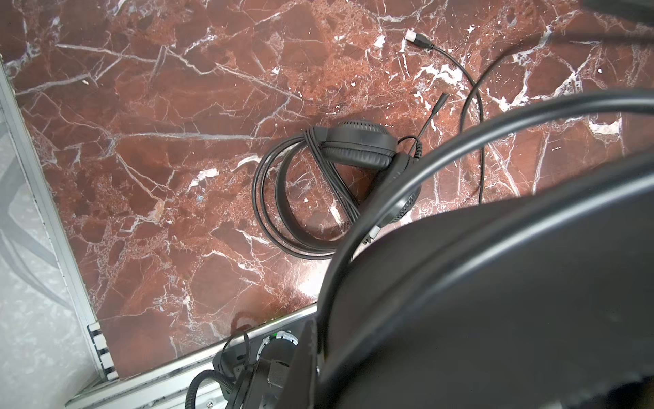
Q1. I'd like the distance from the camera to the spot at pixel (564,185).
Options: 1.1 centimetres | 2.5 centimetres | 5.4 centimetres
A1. 5.4 centimetres

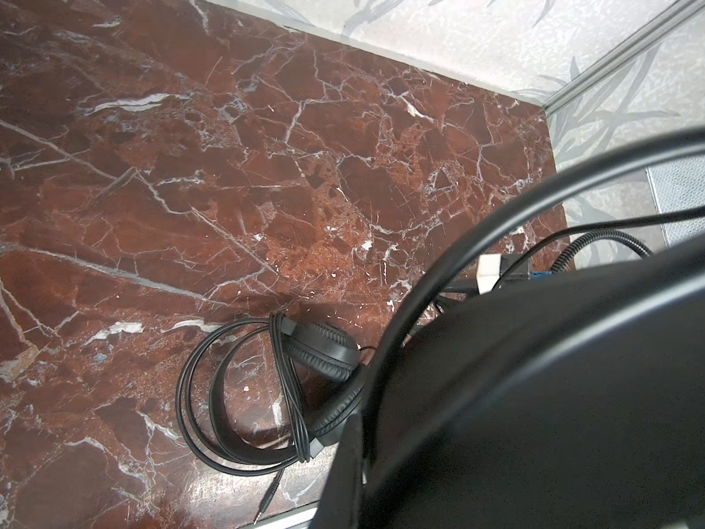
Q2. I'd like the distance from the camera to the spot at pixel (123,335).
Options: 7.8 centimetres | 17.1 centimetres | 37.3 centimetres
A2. 37.3 centimetres

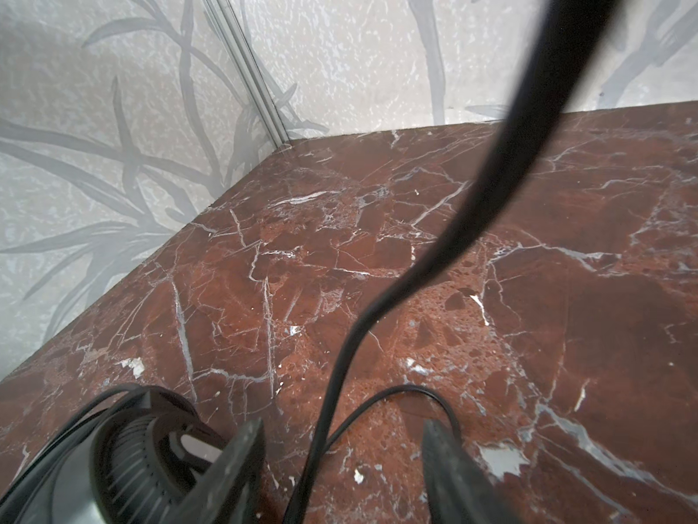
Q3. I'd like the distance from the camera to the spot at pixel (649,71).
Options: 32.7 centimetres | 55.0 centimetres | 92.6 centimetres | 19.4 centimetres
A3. 32.7 centimetres

